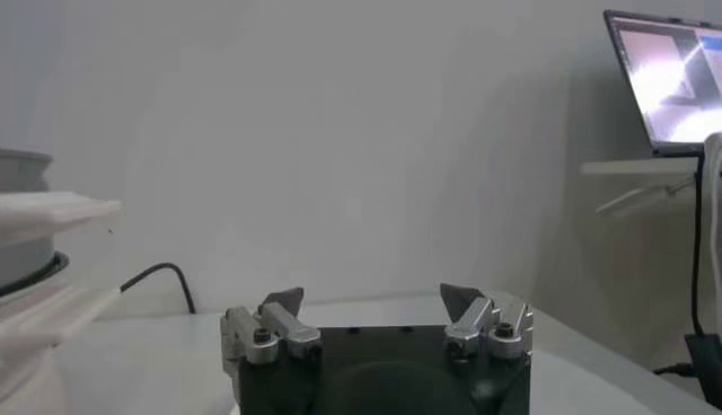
What's the length of the vector from the laptop near (672, 72) to the point at (282, 80)?
about 65.2 cm

What's the length of the vector from the point at (261, 58) to the point at (191, 104)?
about 12.3 cm

What's the length of the vector from the point at (186, 346) to the point at (570, 196)?
about 69.7 cm

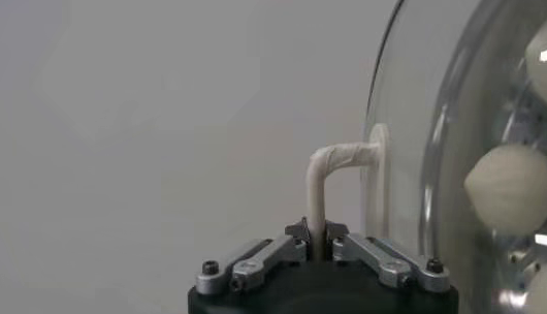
What's the length of the vector from the point at (163, 166) to the point at (38, 173)?
about 17.4 cm

What's the length of the vector from the point at (20, 81) to the point at (27, 203)?
about 18.2 cm

What's the length of the vector from the point at (6, 181) to the point at (111, 103)?
about 17.9 cm

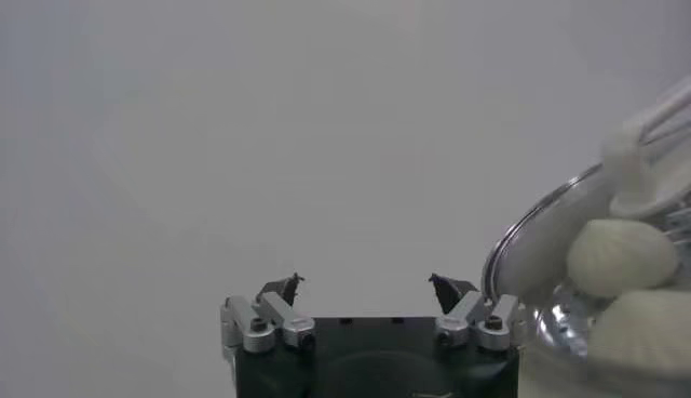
What's the length of the vector from the point at (236, 113) to the point at (390, 264)?
about 31.0 cm

What's the length of the vector from the point at (244, 37) to the point at (71, 168)?
about 27.6 cm

What's the length of the vector from the point at (69, 240) to the point at (243, 181)?
about 22.7 cm

